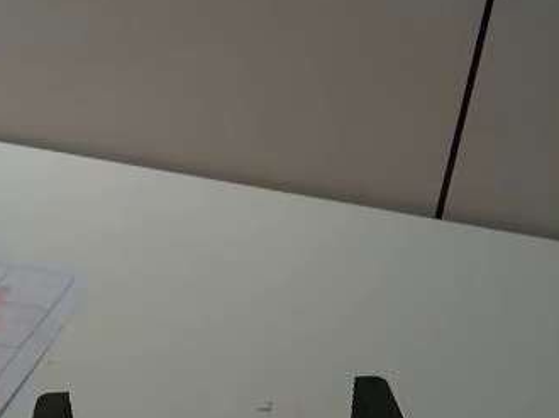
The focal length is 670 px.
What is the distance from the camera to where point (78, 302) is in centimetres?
34.1

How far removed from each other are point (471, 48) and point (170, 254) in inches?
9.57

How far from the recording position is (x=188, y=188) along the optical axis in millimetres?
464

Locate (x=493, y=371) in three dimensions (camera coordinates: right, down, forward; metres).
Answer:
(0.104, 0.080, 0.338)

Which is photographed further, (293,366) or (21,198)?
(21,198)

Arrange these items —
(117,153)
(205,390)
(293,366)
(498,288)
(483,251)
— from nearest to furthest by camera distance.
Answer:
(205,390), (293,366), (498,288), (483,251), (117,153)

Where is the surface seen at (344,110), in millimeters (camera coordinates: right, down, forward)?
(45, -70, 487)

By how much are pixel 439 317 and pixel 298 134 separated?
18.5cm

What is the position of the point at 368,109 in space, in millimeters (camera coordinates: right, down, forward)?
(61, -70, 485)

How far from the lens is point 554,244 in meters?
0.454

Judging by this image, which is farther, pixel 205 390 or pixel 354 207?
pixel 354 207

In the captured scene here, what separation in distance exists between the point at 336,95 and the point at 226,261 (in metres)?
0.161

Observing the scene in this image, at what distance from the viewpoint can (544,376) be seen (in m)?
0.340

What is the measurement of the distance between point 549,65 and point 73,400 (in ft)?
1.198

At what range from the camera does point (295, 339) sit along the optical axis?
1.111 ft

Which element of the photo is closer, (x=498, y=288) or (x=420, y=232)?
(x=498, y=288)

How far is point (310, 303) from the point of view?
36.6 cm

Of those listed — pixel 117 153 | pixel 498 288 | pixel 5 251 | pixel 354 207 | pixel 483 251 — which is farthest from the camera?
pixel 117 153

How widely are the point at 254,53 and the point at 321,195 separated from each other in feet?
0.384

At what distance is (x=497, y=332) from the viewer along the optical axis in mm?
365

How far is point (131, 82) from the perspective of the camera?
0.495 meters

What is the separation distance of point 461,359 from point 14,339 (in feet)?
0.727

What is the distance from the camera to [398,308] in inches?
14.65
